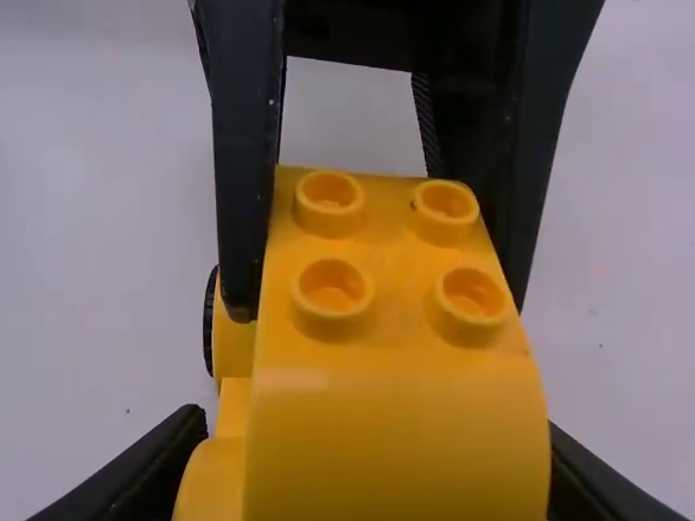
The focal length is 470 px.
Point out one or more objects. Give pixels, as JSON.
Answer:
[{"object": "black wheel", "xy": [209, 327]}]

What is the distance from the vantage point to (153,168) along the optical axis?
161mm

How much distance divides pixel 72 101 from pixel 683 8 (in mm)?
373

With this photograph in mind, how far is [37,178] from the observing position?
15.4 cm

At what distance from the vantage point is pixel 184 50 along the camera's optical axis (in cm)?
22.0

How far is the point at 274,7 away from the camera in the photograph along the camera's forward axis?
2.21 inches

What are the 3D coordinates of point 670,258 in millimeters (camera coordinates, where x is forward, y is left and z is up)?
(150, -105, 1)

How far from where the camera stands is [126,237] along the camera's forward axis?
0.139 m

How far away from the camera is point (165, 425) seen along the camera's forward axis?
7.8 centimetres

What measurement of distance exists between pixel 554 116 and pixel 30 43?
0.245m

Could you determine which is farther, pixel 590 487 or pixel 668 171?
pixel 668 171

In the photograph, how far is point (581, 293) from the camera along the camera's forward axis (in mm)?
137

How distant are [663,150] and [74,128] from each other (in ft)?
0.772

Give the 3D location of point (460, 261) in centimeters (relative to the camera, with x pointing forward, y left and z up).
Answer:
(6.2, -1.5, 0.0)

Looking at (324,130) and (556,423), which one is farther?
(324,130)

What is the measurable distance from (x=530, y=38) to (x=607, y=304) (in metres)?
0.099

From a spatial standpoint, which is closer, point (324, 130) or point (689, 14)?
point (324, 130)

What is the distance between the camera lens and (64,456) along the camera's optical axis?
98 mm
